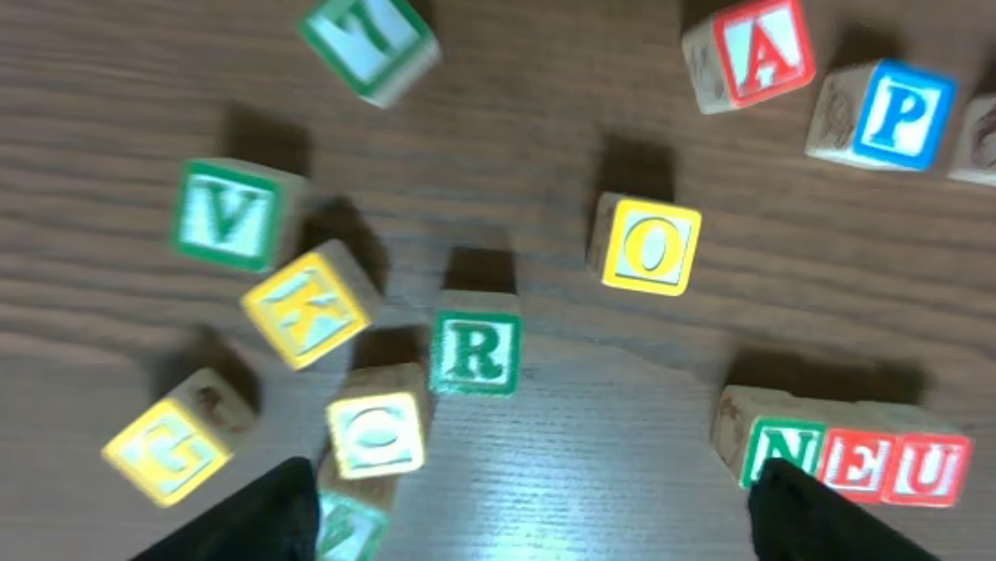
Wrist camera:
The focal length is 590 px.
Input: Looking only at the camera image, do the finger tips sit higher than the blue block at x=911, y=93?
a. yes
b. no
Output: b
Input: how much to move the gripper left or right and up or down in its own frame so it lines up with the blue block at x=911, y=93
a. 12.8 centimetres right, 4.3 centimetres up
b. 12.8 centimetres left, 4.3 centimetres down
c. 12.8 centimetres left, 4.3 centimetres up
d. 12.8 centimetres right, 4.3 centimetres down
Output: a
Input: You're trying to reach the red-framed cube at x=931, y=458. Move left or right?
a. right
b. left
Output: a
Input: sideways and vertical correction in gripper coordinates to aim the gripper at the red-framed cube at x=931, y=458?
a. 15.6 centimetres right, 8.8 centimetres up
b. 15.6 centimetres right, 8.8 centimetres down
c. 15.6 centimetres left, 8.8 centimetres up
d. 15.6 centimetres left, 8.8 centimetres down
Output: b
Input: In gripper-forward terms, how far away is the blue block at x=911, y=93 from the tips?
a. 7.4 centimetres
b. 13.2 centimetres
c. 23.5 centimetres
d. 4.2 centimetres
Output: b
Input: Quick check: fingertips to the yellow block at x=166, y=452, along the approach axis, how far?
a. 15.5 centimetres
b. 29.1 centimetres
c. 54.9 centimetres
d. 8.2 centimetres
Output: d
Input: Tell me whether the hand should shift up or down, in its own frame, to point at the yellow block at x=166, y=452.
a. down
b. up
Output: a
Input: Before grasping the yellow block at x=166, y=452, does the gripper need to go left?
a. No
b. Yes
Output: b
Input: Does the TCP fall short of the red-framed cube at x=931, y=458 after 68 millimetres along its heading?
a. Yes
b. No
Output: a
